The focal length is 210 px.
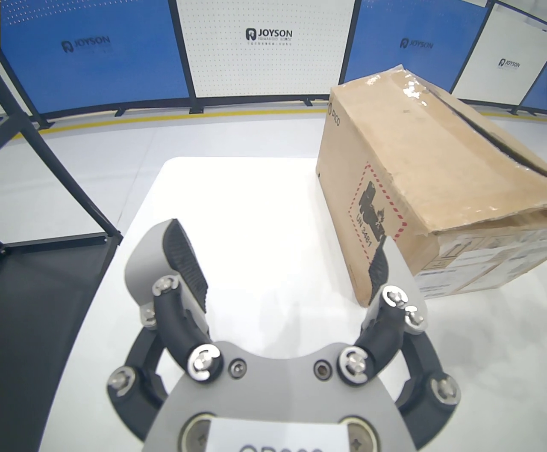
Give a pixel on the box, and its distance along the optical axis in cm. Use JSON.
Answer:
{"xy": [426, 170], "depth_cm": 17.8}

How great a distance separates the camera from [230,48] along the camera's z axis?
67.03 inches

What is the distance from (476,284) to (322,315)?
207 mm

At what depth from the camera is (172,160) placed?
1.498 feet

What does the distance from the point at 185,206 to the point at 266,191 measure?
0.510 feet

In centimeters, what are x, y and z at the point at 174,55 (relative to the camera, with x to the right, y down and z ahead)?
(-87.9, -143.4, 162.9)

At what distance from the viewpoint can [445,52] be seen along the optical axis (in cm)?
190.3

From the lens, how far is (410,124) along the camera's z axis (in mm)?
221

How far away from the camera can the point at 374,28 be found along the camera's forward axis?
171.6 centimetres

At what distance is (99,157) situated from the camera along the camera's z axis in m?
1.48

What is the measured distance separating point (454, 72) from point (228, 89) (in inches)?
98.37

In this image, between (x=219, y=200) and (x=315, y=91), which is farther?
(x=315, y=91)

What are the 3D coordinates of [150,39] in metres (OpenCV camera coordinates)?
(-1.014, -1.475, 1.500)

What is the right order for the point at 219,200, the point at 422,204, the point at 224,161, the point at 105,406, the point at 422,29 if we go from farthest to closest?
the point at 422,29
the point at 224,161
the point at 219,200
the point at 105,406
the point at 422,204

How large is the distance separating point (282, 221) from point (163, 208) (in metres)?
0.22

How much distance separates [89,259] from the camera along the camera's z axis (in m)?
0.51

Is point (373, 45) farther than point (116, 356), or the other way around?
point (373, 45)

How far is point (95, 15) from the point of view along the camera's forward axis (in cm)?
128.1
